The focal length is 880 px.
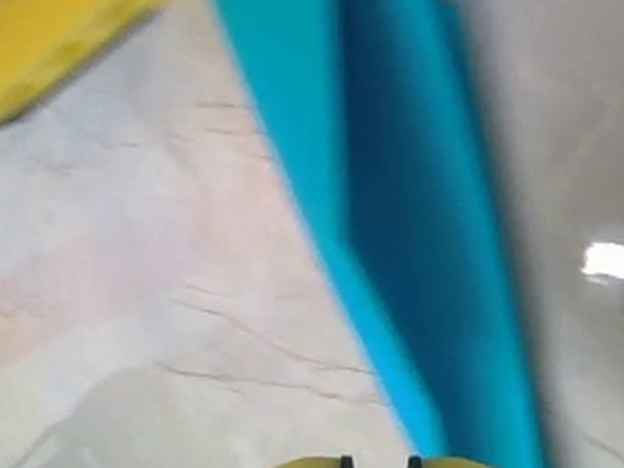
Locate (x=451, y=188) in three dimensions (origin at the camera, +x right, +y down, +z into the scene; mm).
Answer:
(16, -5, 100)

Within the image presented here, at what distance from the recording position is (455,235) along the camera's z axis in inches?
3.99

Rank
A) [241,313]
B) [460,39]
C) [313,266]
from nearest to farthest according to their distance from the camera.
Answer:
[460,39] → [313,266] → [241,313]

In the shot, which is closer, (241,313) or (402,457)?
(402,457)

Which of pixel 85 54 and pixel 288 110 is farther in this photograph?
pixel 85 54

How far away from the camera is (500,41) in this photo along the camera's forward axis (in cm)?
9.4

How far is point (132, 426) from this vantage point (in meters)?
0.221

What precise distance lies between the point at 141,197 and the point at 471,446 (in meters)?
0.090

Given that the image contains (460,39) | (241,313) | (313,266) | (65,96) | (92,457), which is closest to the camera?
(460,39)

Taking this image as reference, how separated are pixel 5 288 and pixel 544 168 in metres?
0.197

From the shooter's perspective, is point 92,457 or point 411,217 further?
point 92,457

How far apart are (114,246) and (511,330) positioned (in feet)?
0.359

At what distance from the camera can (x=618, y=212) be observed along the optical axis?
91 millimetres

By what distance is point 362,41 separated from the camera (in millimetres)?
99

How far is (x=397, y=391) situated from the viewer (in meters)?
0.115

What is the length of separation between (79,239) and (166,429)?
48 mm

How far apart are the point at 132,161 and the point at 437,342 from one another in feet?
0.279

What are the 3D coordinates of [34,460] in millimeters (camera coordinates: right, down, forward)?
(-91, 74, 299)

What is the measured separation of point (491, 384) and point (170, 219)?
0.266 ft

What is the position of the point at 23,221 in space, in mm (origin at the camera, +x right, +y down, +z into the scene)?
(-72, -3, 226)

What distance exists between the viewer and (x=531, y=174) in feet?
0.322

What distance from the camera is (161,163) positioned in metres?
0.162

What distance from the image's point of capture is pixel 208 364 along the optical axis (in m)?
0.177
